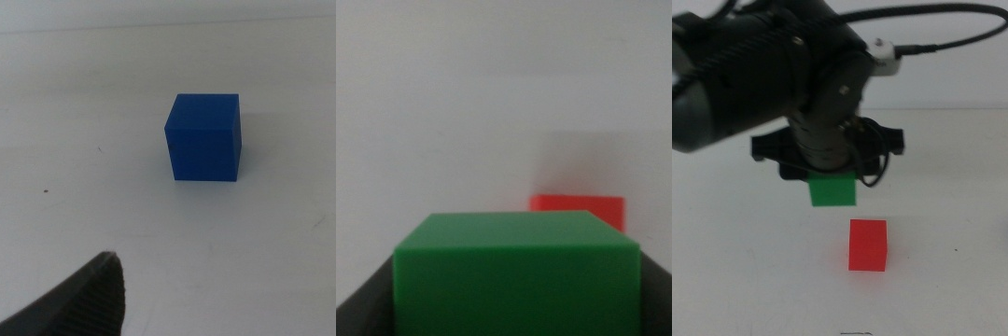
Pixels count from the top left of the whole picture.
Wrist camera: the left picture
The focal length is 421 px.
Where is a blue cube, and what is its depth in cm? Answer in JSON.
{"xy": [203, 137], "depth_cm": 31.1}
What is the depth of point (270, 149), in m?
0.36
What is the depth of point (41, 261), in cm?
28.4
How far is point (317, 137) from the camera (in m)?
0.37
